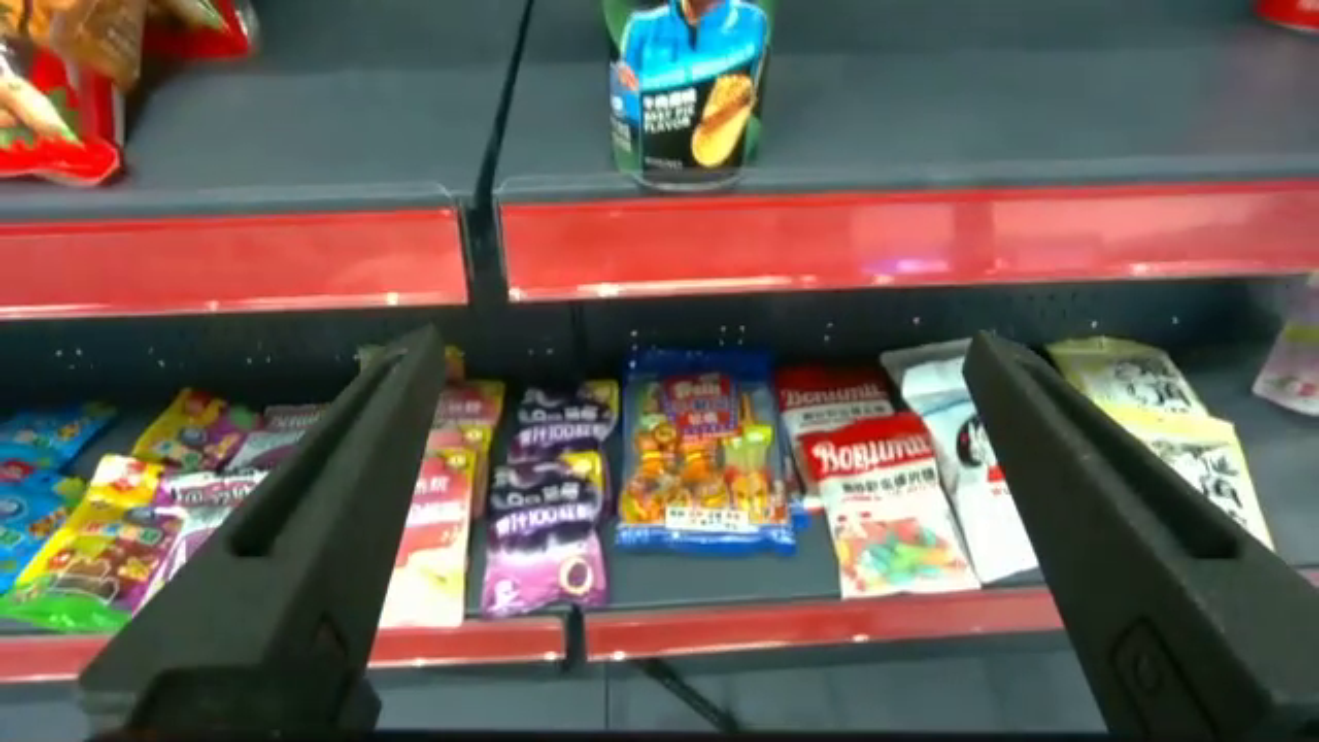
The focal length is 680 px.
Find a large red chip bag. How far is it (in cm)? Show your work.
Position in the image: (872, 464)
Opposite edges: (864, 420), (911, 593)
Span in pixels = sqrt((911 - 864)**2 + (593 - 420)**2) = 179 px
True span ~ 16.6 cm
Depth = focal length * true span / span in pixels = 680 * 16.6 / 179 = 63.1 cm
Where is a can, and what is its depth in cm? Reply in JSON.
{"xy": [689, 44], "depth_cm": 24.6}
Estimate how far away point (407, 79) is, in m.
0.374
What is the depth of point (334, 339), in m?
0.729
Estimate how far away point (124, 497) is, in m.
0.661
